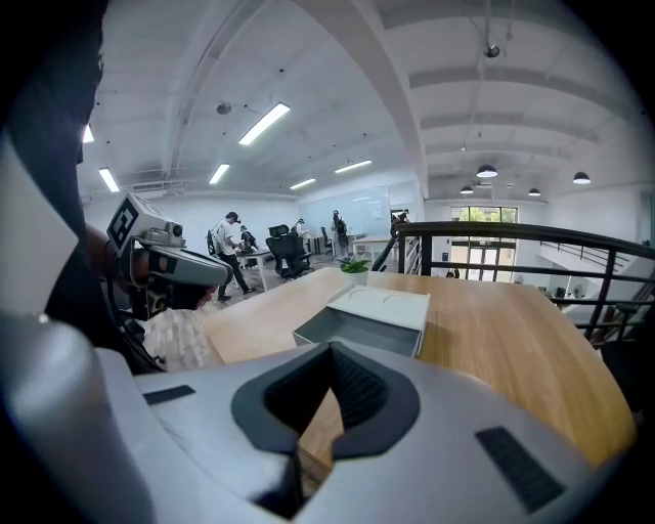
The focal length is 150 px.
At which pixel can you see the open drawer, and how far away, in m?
(353,331), 0.373 m

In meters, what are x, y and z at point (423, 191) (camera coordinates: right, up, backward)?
(3.161, 2.494, -4.450)

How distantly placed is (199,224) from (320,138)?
4.669m

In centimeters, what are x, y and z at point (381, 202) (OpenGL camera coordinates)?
(169.8, 208.7, -470.7)

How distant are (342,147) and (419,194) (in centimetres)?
280.9

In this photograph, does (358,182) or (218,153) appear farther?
(358,182)

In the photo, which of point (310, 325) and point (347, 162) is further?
point (347, 162)

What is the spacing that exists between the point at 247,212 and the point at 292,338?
6183 mm

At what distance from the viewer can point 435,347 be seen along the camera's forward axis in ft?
0.934

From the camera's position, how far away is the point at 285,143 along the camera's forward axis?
3534mm

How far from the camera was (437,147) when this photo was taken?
3.271 m

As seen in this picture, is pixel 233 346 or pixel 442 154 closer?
pixel 233 346

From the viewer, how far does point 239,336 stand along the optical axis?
39.6cm

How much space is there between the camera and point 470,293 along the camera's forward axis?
470mm

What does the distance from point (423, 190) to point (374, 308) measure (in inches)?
219.95

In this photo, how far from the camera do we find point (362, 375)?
6.7 centimetres

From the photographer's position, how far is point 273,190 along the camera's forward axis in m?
5.792

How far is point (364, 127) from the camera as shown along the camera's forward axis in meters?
3.094
